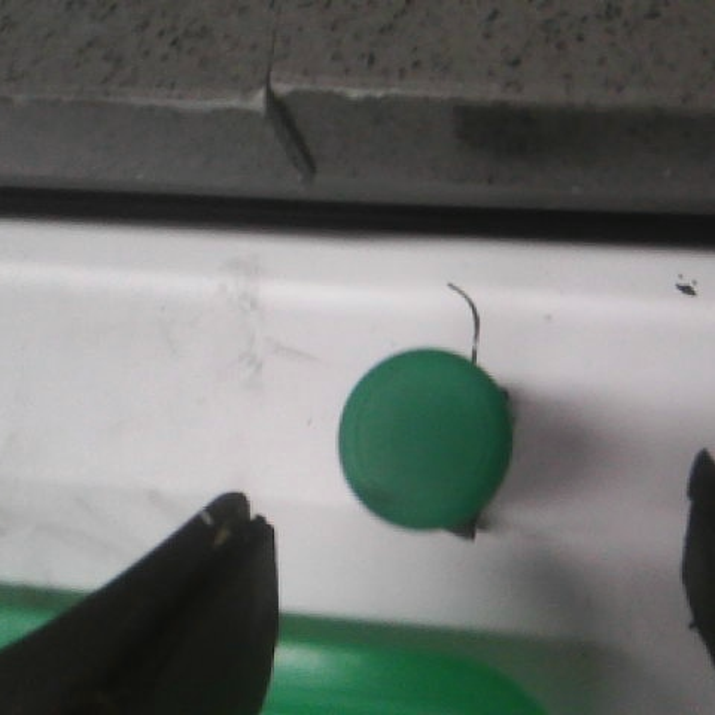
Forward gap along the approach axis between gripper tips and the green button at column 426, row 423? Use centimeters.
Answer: 4.2 centimeters forward.
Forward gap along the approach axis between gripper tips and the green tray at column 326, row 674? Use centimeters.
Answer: 4.4 centimeters forward.
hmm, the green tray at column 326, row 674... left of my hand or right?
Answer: From what I can see, left.
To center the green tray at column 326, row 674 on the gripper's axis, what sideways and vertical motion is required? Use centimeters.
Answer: The gripper should go 3.6 centimeters left and 7.1 centimeters down.
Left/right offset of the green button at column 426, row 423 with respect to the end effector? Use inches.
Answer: Around 0.4 inches left.
